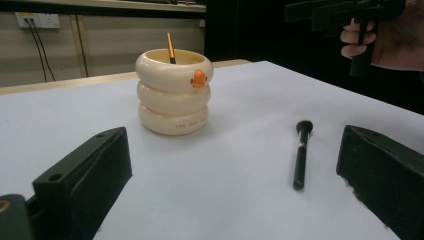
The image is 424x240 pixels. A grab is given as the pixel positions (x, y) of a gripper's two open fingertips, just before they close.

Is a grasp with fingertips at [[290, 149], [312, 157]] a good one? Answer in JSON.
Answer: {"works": true}

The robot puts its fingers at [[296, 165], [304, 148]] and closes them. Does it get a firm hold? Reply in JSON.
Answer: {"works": false, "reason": "too_narrow"}

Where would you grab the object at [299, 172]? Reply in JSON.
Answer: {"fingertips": [[288, 149], [313, 156]]}

